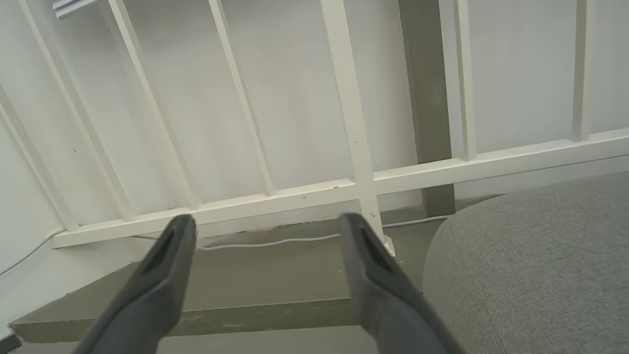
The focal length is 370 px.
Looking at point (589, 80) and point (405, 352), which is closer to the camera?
point (405, 352)

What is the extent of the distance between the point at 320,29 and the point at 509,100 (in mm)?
465

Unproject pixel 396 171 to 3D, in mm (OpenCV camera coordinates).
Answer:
(164, -9, 772)

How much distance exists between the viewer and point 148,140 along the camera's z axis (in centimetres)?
101.4

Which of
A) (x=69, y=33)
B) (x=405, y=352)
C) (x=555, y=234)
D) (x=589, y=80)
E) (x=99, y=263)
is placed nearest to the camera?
(x=405, y=352)

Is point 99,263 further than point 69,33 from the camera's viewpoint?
Yes

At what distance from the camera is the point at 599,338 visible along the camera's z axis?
0.26 metres

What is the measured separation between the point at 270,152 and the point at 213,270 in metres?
0.36

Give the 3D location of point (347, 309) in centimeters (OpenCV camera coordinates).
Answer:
(6.5, 26.4, 72.4)

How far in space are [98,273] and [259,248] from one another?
505mm

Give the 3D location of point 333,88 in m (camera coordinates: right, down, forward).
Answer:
(0.047, -0.223, 0.946)

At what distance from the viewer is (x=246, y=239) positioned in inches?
40.18

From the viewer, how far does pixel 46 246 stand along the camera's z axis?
34.33 inches

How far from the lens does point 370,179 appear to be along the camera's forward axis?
761 mm

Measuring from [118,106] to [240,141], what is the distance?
0.36 m

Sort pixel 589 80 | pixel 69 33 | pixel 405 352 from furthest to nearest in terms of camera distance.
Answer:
pixel 69 33, pixel 589 80, pixel 405 352

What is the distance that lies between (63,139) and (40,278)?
0.40 meters

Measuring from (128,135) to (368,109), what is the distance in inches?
26.44

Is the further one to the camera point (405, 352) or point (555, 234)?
point (555, 234)

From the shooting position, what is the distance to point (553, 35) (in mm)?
846

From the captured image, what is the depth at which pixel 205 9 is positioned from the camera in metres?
0.88

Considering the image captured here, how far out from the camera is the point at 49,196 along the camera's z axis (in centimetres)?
82.2

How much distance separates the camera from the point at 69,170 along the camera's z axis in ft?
2.88
